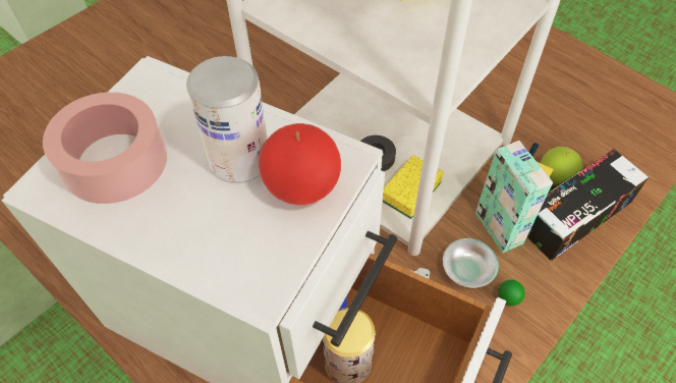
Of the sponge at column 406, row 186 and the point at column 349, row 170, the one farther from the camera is the sponge at column 406, row 186.
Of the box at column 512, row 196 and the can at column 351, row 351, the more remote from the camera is the box.
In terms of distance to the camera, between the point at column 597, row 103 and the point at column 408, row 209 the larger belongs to the point at column 597, row 103.
